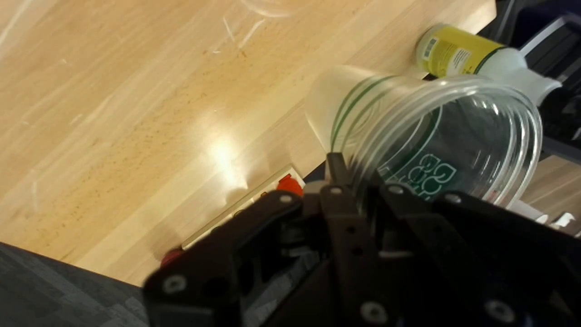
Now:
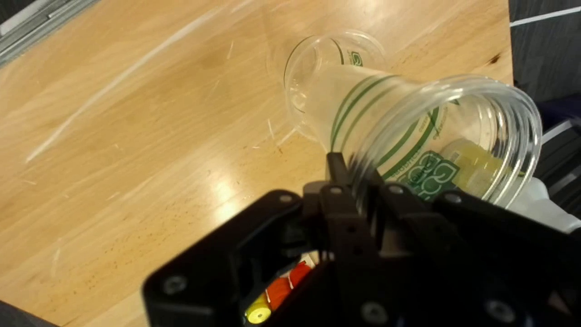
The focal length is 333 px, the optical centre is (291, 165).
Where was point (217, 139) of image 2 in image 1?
[172, 45]
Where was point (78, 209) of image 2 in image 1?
[42, 136]
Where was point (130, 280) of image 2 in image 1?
[116, 208]
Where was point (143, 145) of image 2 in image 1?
[93, 58]
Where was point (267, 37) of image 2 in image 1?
out of view
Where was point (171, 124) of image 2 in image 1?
[118, 30]
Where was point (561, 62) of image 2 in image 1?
out of view
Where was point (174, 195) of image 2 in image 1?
[140, 113]
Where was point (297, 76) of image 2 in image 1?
out of view
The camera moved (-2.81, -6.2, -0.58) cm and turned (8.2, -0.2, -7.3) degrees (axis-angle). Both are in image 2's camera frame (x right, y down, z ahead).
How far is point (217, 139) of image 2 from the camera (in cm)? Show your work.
Match in image 1: (172, 45)
Lens distortion: small
With the camera's turn undone = (172, 45) rotated by (-8.2, 0.2, 7.3) degrees = (191, 83)
Shift in y = 83 - 139 = -56 px
Pixels from centre = 83 - 165 = -82 px
Depth = (focal length * move down - pixels from centre * move ahead) / shift = (333 * (-6.2) - (-82) * (-0.58)) / (-56) = (-2064.6 - 47.56) / (-56) = -2112.16 / (-56) = 37.7 cm
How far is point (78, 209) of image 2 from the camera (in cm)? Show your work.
Match in image 1: (42, 136)
Lens distortion: small
With the camera's turn undone = (42, 136) rotated by (-8.2, 0.2, 7.3) degrees = (49, 153)
Shift in y = 153 - 209 = -56 px
Pixels from centre = 153 - 165 = -12 px
Depth = (focal length * move down - pixels from centre * move ahead) / shift = (333 * (-6.2) - (-12) * (-0.58)) / (-56) = (-2064.6 - 6.96) / (-56) = -2071.56 / (-56) = 37.0 cm
